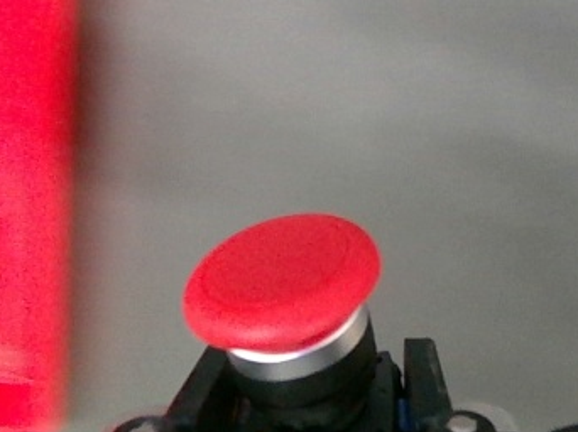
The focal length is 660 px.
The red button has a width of 38 millimeters.
